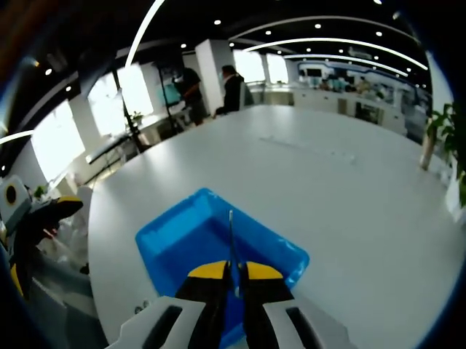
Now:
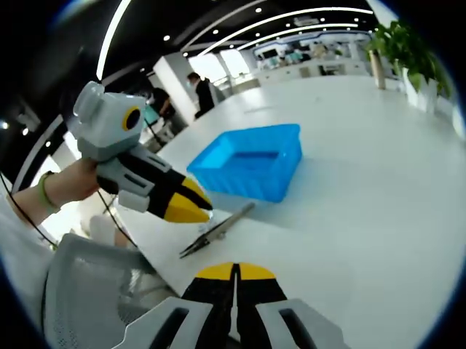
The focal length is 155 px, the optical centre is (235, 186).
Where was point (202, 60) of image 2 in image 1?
[245, 56]
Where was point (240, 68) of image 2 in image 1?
[280, 76]
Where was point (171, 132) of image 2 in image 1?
[189, 118]
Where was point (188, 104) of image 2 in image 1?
[217, 94]
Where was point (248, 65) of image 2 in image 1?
[289, 76]
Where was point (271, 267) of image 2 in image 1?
out of view
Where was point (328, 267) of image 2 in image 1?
out of view
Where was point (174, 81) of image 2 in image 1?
[211, 67]
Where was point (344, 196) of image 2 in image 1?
out of view
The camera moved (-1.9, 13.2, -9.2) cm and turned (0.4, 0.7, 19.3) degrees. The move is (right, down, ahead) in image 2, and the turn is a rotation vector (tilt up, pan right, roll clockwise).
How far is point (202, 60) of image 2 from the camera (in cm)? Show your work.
Same point in image 1: (245, 56)
Lens distortion: too large to triangulate
Depth ≈ 355.6 cm
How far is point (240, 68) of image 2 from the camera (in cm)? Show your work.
Same point in image 1: (280, 76)
Lens distortion: too large to triangulate
Depth ≈ 433.1 cm
